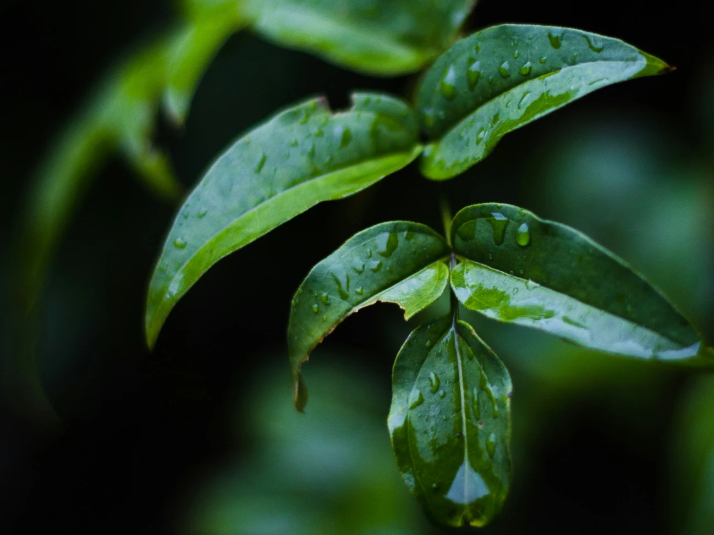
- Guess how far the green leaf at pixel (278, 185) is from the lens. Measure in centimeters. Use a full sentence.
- The green leaf at pixel (278, 185) lies at roughly 21.3 cm from the camera.
